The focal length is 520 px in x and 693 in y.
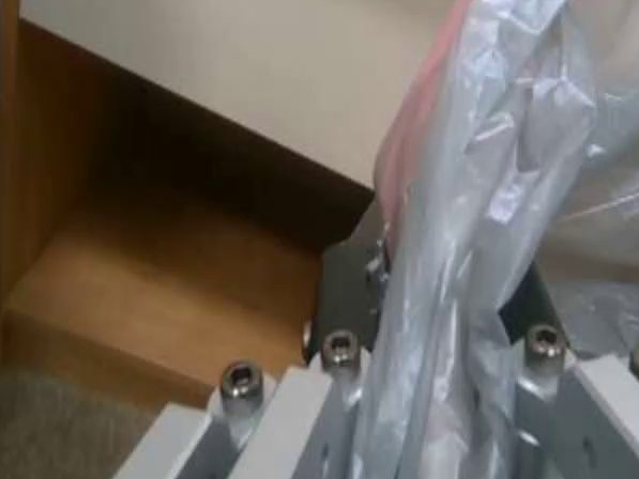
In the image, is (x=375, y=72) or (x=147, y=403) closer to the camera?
(x=375, y=72)

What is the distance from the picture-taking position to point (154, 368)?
1.642 ft

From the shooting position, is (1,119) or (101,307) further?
(101,307)

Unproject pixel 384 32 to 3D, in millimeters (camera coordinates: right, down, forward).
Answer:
(43, -102, 332)

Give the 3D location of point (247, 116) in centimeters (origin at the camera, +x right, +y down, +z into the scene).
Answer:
(-5.0, -6.6, 37.4)

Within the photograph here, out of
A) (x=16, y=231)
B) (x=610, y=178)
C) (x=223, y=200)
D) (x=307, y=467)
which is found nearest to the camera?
(x=307, y=467)

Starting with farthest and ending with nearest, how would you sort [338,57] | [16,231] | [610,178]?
[16,231] > [338,57] > [610,178]

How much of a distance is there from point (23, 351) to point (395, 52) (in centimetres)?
39.5

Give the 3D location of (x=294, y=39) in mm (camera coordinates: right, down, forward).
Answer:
(-15, -100, 343)

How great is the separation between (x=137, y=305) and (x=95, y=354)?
4.9 centimetres

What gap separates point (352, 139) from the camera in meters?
0.37

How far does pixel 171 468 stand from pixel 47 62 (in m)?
0.40

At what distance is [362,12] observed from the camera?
0.33 meters

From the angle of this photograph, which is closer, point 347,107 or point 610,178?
point 610,178

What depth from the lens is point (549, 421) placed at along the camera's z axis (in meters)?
0.10

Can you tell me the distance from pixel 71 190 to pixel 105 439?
0.19 m

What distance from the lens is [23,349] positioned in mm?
502

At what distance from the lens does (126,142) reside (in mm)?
651

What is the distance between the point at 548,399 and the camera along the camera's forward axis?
94 mm

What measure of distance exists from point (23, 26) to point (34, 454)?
273 millimetres

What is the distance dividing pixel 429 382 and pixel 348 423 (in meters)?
0.02

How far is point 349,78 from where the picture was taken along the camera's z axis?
0.35 m

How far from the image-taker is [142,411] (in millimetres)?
529
